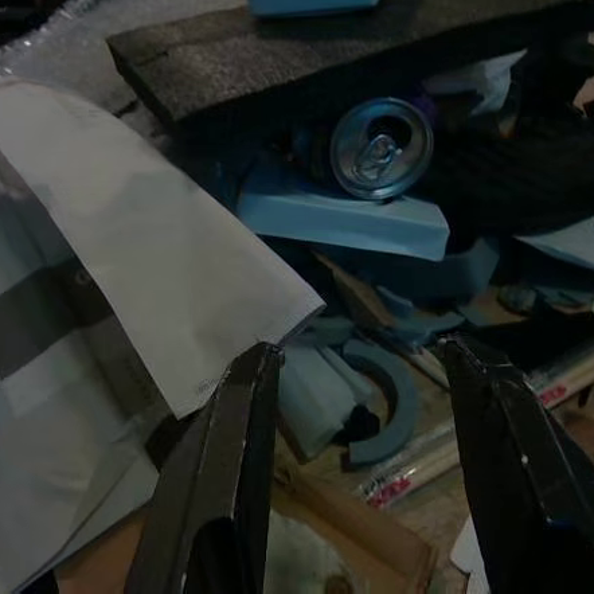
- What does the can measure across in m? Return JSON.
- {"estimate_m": 0.051}
